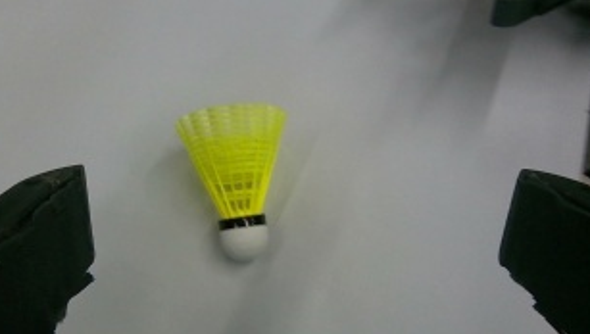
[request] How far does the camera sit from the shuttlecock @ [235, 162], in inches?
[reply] 8.6 inches
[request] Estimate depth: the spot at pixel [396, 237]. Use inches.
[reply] 10.0 inches
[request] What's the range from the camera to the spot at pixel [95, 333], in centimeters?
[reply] 21.2 centimeters
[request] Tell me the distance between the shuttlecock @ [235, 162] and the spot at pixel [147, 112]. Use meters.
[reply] 0.093 meters
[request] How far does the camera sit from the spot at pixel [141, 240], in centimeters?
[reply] 23.6 centimeters
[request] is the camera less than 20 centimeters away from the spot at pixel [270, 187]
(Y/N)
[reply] N
